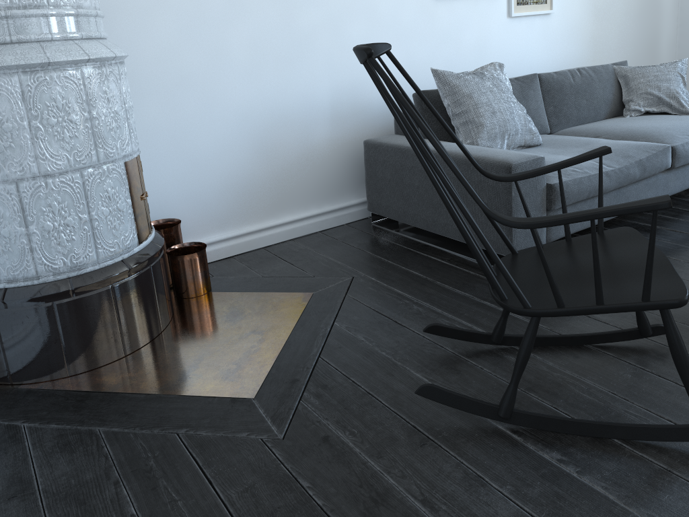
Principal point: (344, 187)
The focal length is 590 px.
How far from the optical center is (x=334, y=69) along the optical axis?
3.18m

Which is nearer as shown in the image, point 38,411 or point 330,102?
point 38,411

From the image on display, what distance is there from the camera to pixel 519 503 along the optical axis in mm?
1308

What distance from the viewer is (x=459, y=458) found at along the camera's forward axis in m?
1.46

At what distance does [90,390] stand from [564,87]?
3071mm

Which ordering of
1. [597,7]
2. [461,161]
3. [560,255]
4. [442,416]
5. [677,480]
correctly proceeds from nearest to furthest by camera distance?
[677,480] < [442,416] < [560,255] < [461,161] < [597,7]

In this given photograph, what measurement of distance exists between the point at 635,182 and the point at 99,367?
251cm

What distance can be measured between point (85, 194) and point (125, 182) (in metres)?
0.17

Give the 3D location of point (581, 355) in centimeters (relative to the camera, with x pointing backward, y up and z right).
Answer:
(-186, -53, 74)

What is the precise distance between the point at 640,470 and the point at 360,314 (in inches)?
43.4

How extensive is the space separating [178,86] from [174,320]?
1072 millimetres

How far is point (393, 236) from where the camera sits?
3.09m

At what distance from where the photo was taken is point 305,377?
6.14 ft

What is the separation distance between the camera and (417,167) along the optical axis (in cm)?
286

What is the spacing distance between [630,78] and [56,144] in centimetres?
348

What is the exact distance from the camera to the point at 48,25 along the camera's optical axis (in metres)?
1.85

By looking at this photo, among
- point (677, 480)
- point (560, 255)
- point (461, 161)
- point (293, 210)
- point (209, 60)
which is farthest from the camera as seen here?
point (293, 210)

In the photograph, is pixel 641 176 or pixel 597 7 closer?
pixel 641 176

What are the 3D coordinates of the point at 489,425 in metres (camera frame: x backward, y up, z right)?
(-1.57, -0.63, 0.38)

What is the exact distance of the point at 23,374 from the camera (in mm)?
1953

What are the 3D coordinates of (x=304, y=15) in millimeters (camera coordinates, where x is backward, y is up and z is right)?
(-3034, 880, -205)

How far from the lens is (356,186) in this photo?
3.39 metres

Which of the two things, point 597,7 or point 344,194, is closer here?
point 344,194
